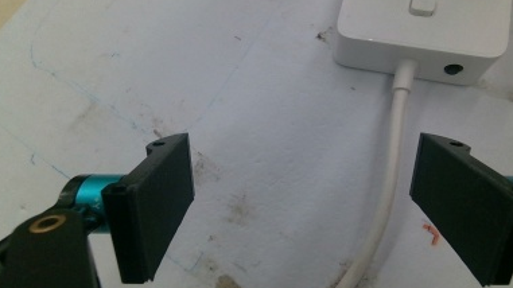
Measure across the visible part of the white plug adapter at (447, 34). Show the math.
Real size ~ 8.5 cm
Endpoints: (337, 34), (508, 34)
Apparent size = 508 - 337 = 171 px
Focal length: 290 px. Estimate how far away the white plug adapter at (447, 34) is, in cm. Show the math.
Distance = focal length * real size / apparent size = 290 * 8.5 / 171 = 14.4 cm
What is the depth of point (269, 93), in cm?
19.1
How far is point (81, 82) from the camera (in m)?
0.217
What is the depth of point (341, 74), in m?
0.187
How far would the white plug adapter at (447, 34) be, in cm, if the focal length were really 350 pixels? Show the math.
Distance = focal length * real size / apparent size = 350 * 8.5 / 171 = 17.4 cm
